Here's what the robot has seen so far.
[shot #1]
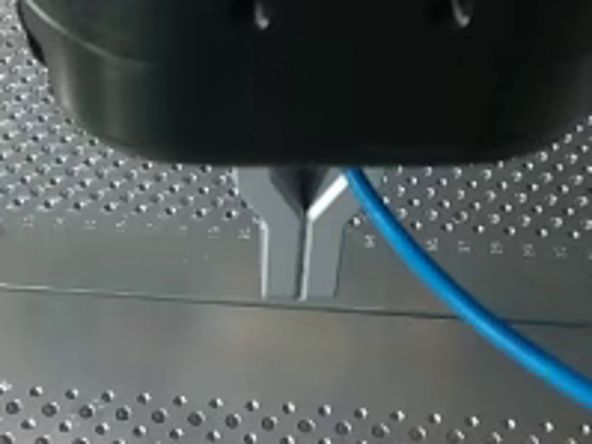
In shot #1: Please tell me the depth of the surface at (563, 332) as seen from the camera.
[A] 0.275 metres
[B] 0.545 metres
B
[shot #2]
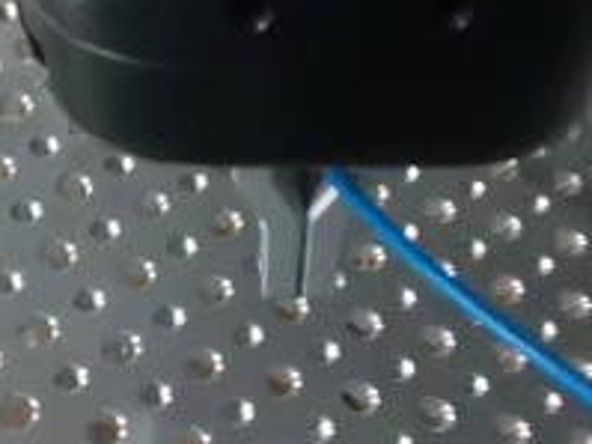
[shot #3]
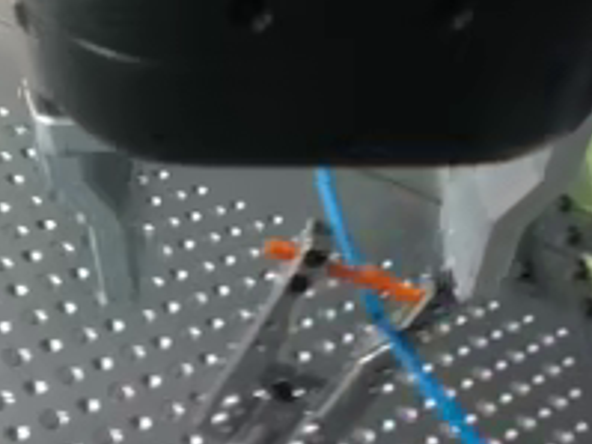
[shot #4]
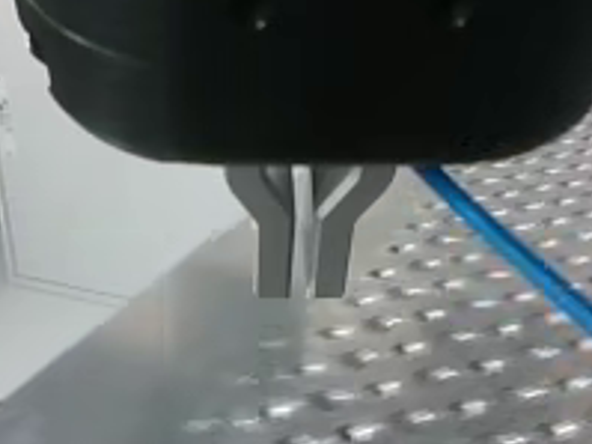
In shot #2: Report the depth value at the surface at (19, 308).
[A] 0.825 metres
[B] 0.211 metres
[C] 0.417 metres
B
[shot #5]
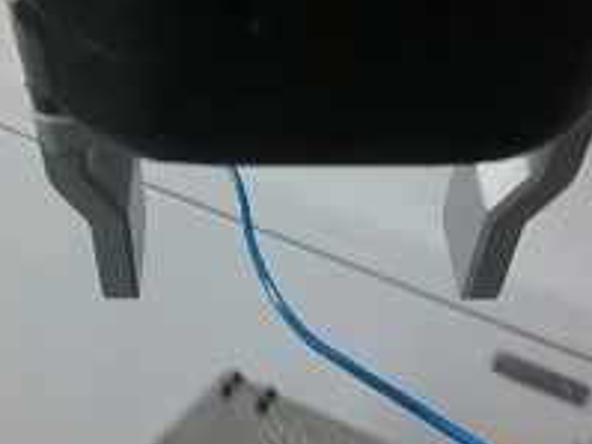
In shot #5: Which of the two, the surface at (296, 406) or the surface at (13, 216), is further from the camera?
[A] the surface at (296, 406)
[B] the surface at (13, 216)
B
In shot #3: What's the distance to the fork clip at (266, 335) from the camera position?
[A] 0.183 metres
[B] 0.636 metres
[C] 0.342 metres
A
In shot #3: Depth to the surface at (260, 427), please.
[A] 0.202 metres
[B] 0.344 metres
A
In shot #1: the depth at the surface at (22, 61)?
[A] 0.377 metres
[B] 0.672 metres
B
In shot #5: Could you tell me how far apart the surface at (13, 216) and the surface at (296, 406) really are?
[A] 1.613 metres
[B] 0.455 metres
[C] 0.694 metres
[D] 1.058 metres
C
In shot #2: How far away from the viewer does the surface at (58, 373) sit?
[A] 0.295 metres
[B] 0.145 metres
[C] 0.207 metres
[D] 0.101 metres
C
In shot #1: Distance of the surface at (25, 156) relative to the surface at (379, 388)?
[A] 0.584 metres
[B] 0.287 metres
B
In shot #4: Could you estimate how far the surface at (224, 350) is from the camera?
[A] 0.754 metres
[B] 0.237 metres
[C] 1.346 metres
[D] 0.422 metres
B
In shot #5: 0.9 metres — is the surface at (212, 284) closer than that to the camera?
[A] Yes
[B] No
B
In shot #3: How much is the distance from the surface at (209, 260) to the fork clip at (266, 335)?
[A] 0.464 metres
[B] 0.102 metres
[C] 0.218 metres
C
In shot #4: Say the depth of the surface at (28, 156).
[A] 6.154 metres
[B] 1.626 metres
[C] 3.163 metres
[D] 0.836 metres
B
